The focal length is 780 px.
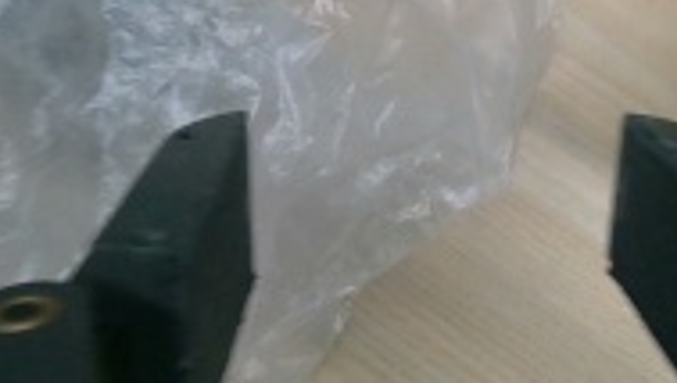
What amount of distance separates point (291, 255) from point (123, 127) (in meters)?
0.048

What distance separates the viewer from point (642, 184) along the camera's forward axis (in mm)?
91

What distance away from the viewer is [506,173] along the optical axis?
0.605 feet

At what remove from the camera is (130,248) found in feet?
0.237

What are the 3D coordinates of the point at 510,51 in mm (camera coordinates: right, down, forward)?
(43, -35, 189)

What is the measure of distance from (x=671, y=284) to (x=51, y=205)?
0.132 metres

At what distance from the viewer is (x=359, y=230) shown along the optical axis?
0.602 ft

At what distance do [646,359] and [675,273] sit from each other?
0.321 ft

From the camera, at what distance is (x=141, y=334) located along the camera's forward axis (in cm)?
7.0

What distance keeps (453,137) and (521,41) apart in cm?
3.1

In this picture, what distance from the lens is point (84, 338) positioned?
0.212 ft

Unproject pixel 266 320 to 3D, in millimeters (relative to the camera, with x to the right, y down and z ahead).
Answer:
(-16, 29, 180)

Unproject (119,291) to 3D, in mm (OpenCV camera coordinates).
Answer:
(-19, 9, 70)

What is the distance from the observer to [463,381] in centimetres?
17.5

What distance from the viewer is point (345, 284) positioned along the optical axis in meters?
0.181

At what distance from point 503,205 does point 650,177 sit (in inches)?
3.68

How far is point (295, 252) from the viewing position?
7.20 inches
